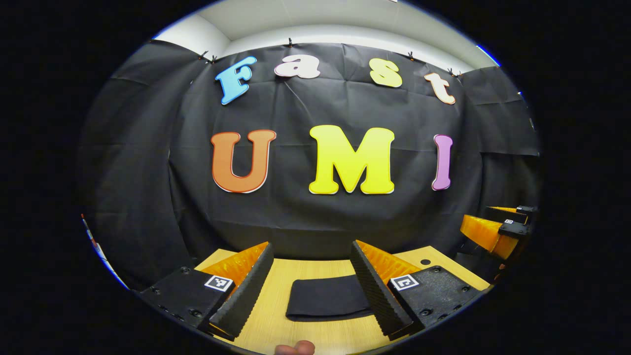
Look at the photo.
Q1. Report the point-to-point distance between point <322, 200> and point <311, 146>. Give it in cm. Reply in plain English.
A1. The 3D distance between point <322, 200> and point <311, 146> comes to 23.2 cm.

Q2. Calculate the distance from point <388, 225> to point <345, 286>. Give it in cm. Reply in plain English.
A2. Point <345, 286> lies at a distance from point <388, 225> of about 32.5 cm.

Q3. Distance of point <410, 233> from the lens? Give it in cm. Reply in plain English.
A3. Judging by eye, point <410, 233> is 59.7 cm from the camera.

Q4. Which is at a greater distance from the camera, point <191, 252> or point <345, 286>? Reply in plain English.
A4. Between point <191, 252> and point <345, 286>, the greater distance from the camera belongs to point <191, 252>.

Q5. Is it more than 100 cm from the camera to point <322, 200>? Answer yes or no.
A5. no

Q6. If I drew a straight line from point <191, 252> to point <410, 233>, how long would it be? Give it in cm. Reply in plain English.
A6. The direct distance between point <191, 252> and point <410, 233> works out to 113.6 cm.

